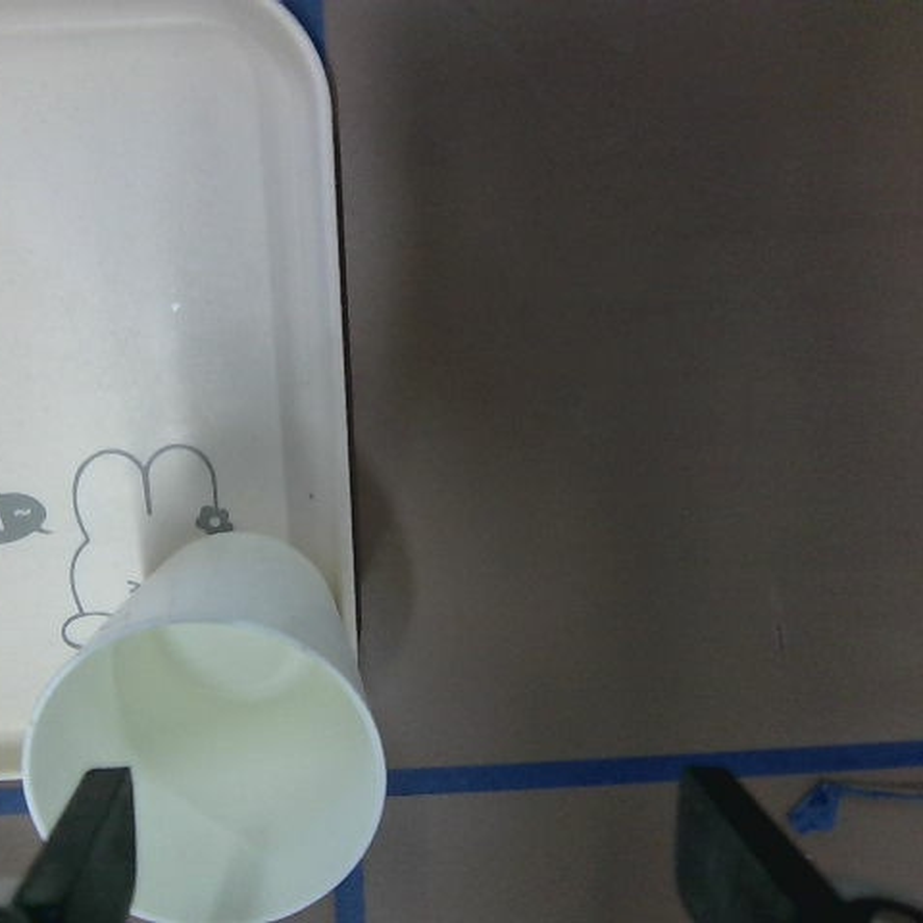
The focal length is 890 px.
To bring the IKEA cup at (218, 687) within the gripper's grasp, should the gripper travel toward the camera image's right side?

no

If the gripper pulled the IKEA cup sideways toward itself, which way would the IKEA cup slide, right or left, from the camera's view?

right

